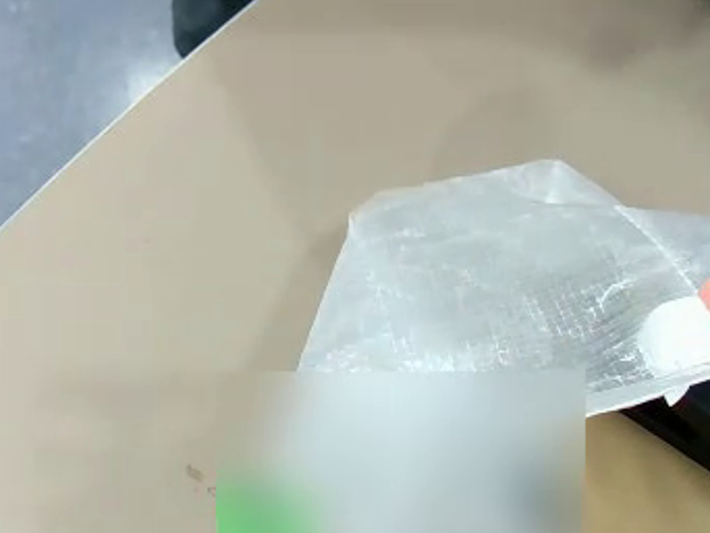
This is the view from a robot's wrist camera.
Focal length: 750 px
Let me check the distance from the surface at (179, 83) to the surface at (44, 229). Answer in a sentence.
I'd say 10.6 cm.
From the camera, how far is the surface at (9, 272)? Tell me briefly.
Roughly 37.2 cm.
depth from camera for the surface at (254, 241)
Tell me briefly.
Depth: 37.9 cm.
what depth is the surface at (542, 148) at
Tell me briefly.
Looks like 39.1 cm.
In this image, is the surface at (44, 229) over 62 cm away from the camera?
Nope.
